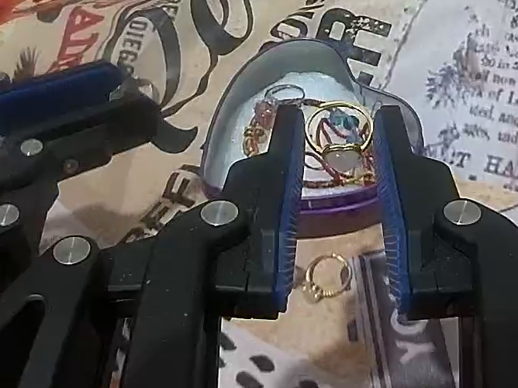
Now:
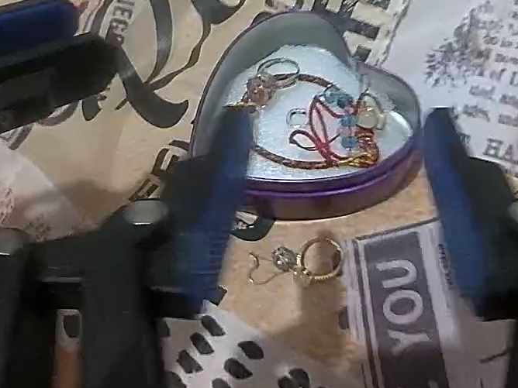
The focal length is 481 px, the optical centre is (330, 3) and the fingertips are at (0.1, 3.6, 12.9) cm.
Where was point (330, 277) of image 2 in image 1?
[338, 291]
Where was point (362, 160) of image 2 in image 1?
[366, 179]
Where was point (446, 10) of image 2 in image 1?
[444, 35]
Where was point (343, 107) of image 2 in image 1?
[349, 128]
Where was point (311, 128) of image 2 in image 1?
[318, 150]
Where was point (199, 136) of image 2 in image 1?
[210, 160]
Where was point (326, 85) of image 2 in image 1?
[331, 109]
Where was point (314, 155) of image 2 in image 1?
[321, 174]
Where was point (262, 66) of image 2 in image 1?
[269, 92]
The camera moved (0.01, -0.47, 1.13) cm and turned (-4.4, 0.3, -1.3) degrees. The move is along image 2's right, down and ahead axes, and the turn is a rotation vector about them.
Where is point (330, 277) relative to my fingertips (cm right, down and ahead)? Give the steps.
Match in image 1: (338, 291)
Lens distortion: too large to triangulate
Depth ≈ 17.9 cm
Right of the camera ≈ 0.0 cm
Down from the camera ≈ 11.5 cm
From the fingertips = (right, down, depth) - fingertips = (0.0, 11.5, 17.9) - (0.1, 3.6, 12.9) = (-0.1, 7.9, 5.0) cm
Between the fingers? no
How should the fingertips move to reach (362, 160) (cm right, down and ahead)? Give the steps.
Match in image 1: (366, 179)
Lens distortion: too large to triangulate
Depth ≈ 19.2 cm
Right of the camera ≈ 1.4 cm
Down from the camera ≈ 6.5 cm
From the fingertips = (right, down, depth) - fingertips = (1.4, 6.5, 19.2) - (0.1, 3.6, 12.9) = (1.3, 2.9, 6.3) cm
Between the fingers? no
